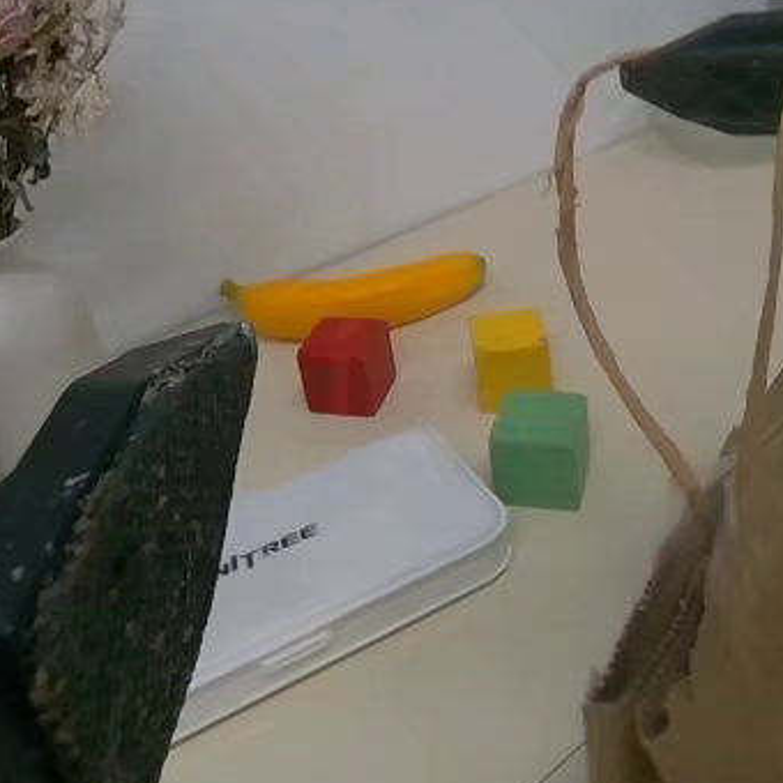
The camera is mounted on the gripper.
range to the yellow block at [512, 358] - 50 cm.
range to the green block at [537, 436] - 43 cm.
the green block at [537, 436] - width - 5 cm.
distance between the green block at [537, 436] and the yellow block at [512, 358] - 8 cm.
